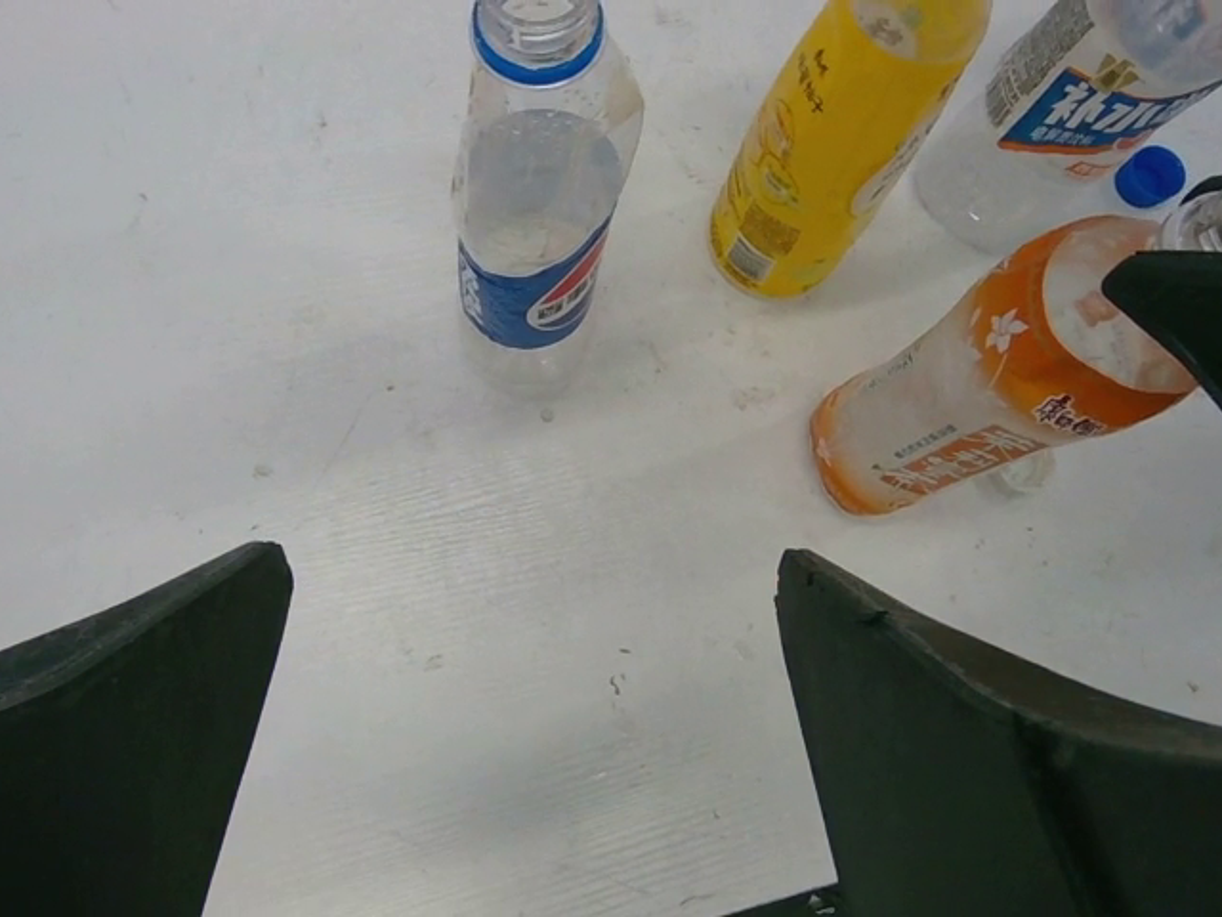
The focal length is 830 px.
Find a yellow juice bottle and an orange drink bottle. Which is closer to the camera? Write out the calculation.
Yellow juice bottle: pixel (875, 65), depth ≈ 25.8 cm
Orange drink bottle: pixel (1032, 373), depth ≈ 23.4 cm
Depths: 23.4 < 25.8
Answer: orange drink bottle
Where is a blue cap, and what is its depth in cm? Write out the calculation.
Location: (1150, 180)
Edge pixels: (1127, 202), (1175, 154)
Size in the image = sqrt((1175 - 1127)^2 + (202 - 154)^2) = 68 px
True size ≈ 3.6 cm
Depth = focal length * true size / size in the image = 830 * 3.6 / 68 = 43.9 cm
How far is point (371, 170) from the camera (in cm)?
41.9
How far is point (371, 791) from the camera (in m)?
0.365
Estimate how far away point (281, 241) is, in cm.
40.9
